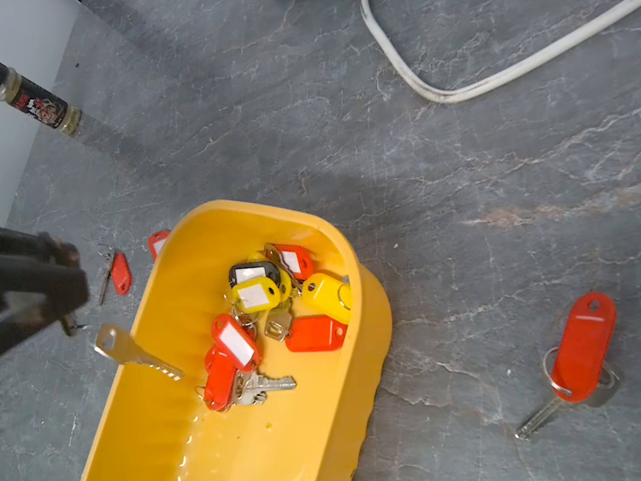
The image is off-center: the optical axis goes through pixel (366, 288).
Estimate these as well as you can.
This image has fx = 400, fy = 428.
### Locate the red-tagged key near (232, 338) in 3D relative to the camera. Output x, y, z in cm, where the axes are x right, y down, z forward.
(-9.2, 3.5, 28.5)

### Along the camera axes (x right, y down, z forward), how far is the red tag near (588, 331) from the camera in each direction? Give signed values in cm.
(10.4, 1.9, 18.2)

